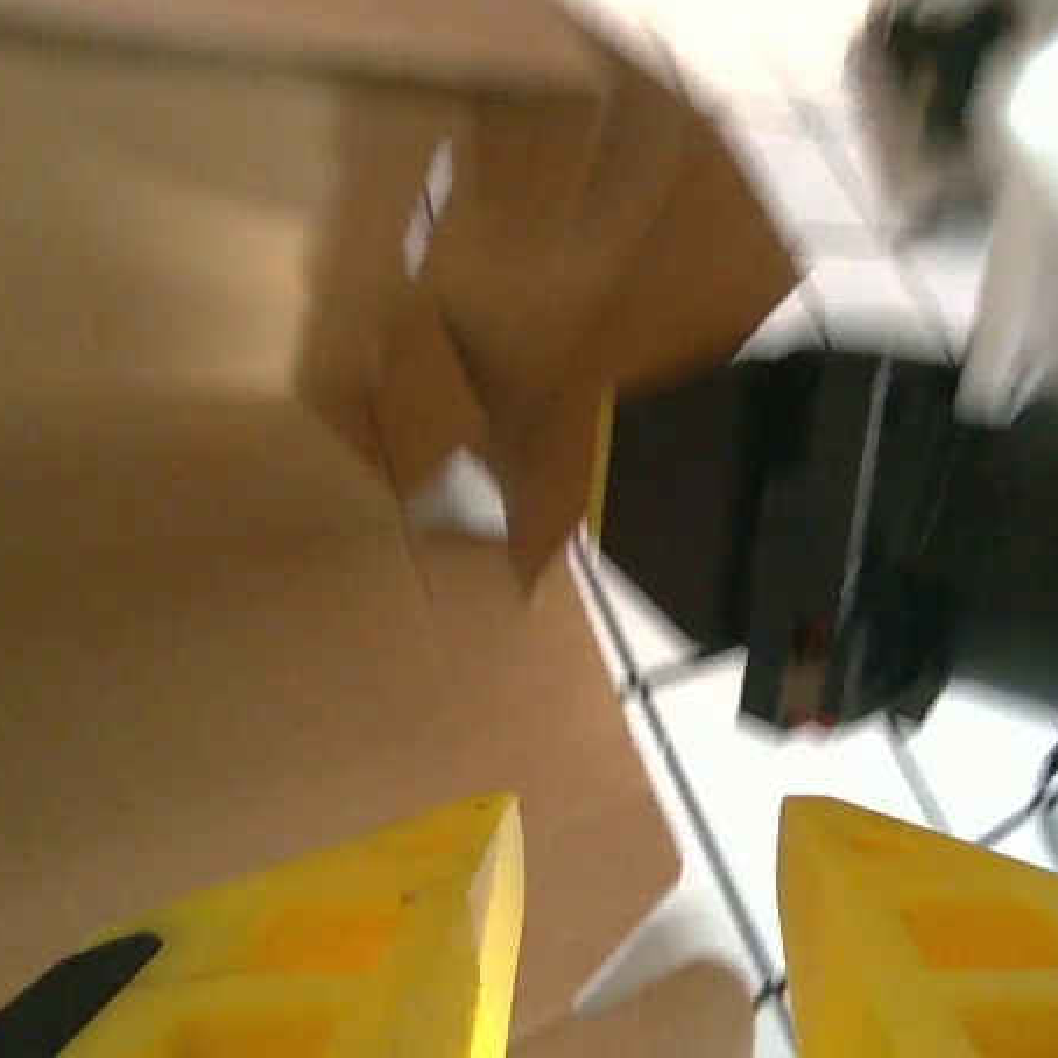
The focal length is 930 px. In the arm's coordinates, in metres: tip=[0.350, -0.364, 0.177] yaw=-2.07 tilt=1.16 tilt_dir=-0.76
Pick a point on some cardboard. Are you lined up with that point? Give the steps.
Cardboard: pixel (189, 662)
Where the gripper would land if lowered vertically: (272, 1018)
Error right in the image ≈ -0.040 m
Error up in the image ≈ 0.081 m
Image right, in the arm's axes = (cos(yaw), sin(yaw)) = (cos(-2.07), sin(-2.07)) = (-0.479, -0.878)
Image up, in the arm's axes = (-sin(yaw), cos(yaw)) = (0.878, -0.479)
Move = error right × image right + error up × image up = -0.040 × (-0.479, -0.878) + 0.081 × (0.878, -0.479) = (0.090, -0.004) m
New position = tip + move = (0.350, -0.364) + (0.090, -0.004) = (0.440, -0.368) m
Length of the move = √(0.090² + (-0.004)²) = 0.090 m
Lined up (within 0.02 m)? 0.090 ≥ 0.02, so no
